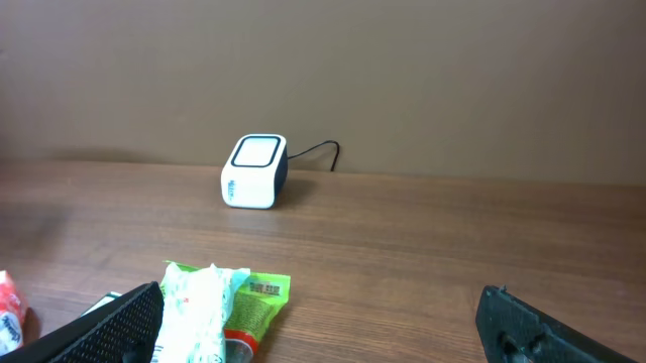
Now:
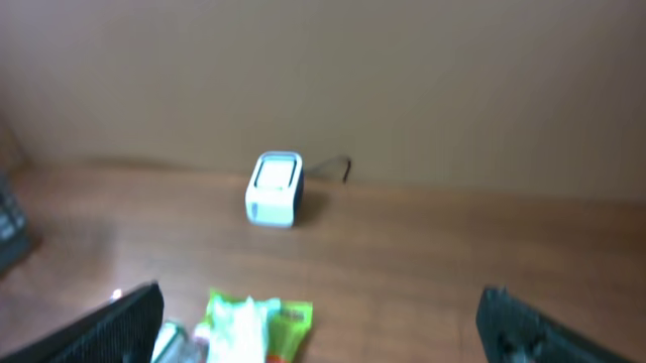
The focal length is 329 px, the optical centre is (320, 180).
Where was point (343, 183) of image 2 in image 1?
[331, 170]
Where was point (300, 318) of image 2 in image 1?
[274, 291]
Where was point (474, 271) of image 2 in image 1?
[480, 248]
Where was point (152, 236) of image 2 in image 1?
[113, 219]
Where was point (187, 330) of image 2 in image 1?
hidden
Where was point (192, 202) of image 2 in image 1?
[163, 189]
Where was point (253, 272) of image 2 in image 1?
[224, 251]
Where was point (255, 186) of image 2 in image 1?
[233, 164]
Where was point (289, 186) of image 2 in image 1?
[270, 163]
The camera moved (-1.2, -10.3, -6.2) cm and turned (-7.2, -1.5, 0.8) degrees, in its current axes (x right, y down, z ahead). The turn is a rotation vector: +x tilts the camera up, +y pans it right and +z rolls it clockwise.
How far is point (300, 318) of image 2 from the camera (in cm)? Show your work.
Same point in image 1: (274, 291)
Lens distortion: small
With the camera's turn undone = (274, 291) rotated by (7.2, 1.5, -0.8) degrees = (285, 247)
Disparity in y = 247 - 318 = -71 px
Pixels from centre = 247 - 180 = 67 px
Depth = (focal length * move down - pixels from centre * move ahead) / disparity = (329 * (-10.3) - 67 * (-6.2)) / (-71) = (-3388.7 - (-415.4)) / (-71) = -2973.3 / (-71) = 41.9 cm
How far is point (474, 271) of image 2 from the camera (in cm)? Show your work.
Same point in image 1: (480, 248)
Lens distortion: small
With the camera's turn undone = (480, 248) rotated by (7.2, 1.5, -0.8) degrees = (489, 204)
Disparity in y = 204 - 271 = -67 px
Pixels from centre = 204 - 180 = 24 px
Depth = (focal length * move down - pixels from centre * move ahead) / disparity = (329 * (-10.3) - 24 * (-6.2)) / (-67) = (-3388.7 - (-148.8)) / (-67) = -3239.9 / (-67) = 48.4 cm
